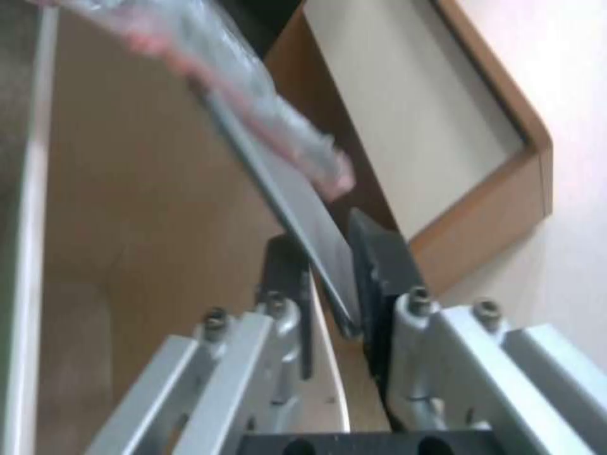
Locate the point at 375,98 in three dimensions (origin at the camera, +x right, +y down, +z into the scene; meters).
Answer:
(0.100, -0.136, 0.432)

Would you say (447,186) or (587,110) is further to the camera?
(587,110)

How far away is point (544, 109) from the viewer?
56.3cm

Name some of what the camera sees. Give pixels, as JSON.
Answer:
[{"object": "garbage bag", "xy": [253, 95]}]

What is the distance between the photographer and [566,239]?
0.530m

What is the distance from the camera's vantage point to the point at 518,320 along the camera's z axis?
1.848 feet

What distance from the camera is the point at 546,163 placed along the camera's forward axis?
0.338m

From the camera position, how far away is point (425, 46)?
0.393 metres

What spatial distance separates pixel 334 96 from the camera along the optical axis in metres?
0.520

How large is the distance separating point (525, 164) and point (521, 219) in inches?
8.11

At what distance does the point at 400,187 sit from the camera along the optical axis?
1.296ft

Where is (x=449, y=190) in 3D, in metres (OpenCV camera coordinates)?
(0.168, -0.033, 0.356)

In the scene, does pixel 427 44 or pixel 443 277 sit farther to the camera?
pixel 443 277

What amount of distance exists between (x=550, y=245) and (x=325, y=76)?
459 mm

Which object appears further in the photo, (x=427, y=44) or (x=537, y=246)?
(x=537, y=246)

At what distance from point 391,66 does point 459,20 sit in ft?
0.297

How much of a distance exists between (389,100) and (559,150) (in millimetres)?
365

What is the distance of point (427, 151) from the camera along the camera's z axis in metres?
0.378
